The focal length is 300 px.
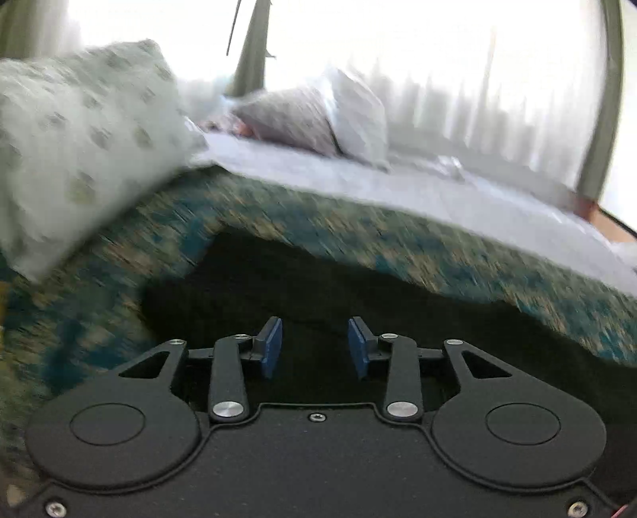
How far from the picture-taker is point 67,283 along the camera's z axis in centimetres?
23.7

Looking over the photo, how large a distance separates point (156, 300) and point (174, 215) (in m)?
0.225

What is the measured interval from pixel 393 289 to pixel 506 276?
0.922 feet

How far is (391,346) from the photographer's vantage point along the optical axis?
3.82 inches

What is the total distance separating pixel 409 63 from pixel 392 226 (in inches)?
52.39

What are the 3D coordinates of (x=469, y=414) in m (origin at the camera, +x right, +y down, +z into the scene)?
(0.034, 0.037, 0.054)

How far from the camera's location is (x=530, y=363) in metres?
0.240

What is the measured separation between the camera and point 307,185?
64.9cm

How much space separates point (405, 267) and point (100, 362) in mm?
370

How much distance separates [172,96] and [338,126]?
616 mm

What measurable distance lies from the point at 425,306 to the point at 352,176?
56.5 cm

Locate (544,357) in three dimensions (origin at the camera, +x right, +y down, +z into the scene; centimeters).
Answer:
(25.5, 11.8, 24.7)

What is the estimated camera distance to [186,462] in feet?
0.136

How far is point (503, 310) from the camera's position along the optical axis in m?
0.287

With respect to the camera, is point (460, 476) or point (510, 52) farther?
point (510, 52)

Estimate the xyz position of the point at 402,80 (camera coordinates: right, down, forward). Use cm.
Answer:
(46.8, -93.8, 139.4)

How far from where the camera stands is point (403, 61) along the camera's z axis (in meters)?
1.344

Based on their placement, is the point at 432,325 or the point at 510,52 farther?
the point at 510,52

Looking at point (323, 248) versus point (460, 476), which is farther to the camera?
point (323, 248)

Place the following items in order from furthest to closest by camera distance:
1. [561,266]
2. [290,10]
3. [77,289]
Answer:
[290,10]
[561,266]
[77,289]

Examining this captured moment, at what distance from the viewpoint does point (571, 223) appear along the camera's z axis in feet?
3.407

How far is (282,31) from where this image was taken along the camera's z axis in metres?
1.398

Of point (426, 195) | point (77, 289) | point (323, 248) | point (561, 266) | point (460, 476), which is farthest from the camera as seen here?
point (426, 195)
